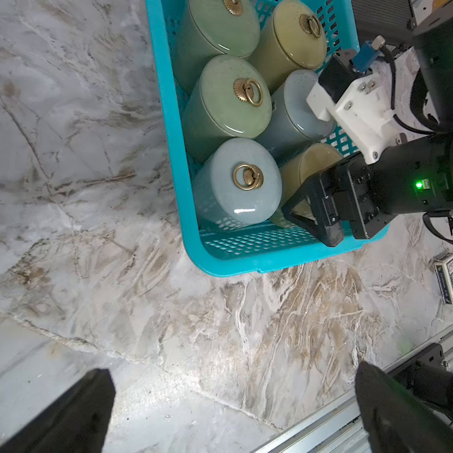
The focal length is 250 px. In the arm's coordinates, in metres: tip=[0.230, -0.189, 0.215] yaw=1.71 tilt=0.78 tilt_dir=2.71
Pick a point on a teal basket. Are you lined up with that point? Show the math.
Teal basket: pixel (262, 247)
Going straight down, the gripper lands at: (145, 313)
Offset right in the picture ≈ 0.091 m
Offset up in the picture ≈ 0.062 m
Picture right, in the arm's axes = (cos(yaw), sin(yaw)) = (cos(1.71), sin(1.71)) = (-0.139, 0.990)
Picture up, in the arm's axes = (-sin(yaw), cos(yaw)) = (-0.990, -0.139)
Move = offset right * picture right + offset up * picture up = 0.091 * (-0.139, 0.990) + 0.062 * (-0.990, -0.139) = (-0.074, 0.081) m
Target = tip + move = (0.230, -0.189) + (-0.074, 0.081) = (0.156, -0.108) m
Distance to move = sqrt((-0.074)^2 + 0.081^2) = 0.110 m
Lined up (within 0.02 m)? 0.110 >= 0.02, so no
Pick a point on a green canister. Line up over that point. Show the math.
Green canister: pixel (220, 24)
Going straight down, the gripper lands at: (145, 313)
Offset right in the picture ≈ 0.038 m
Offset up in the picture ≈ 0.258 m
Picture right, in the arm's axes = (cos(yaw), sin(yaw)) = (cos(1.71), sin(1.71)) = (-0.139, 0.990)
Picture up, in the arm's axes = (-sin(yaw), cos(yaw)) = (-0.990, -0.139)
Move = offset right * picture right + offset up * picture up = 0.038 * (-0.139, 0.990) + 0.258 * (-0.990, -0.139) = (-0.261, 0.002) m
Target = tip + move = (0.230, -0.189) + (-0.261, 0.002) = (-0.031, -0.187) m
Distance to move = sqrt((-0.261)^2 + 0.002^2) = 0.261 m
Lined up already (within 0.02 m)? 0.261 >= 0.02, so no
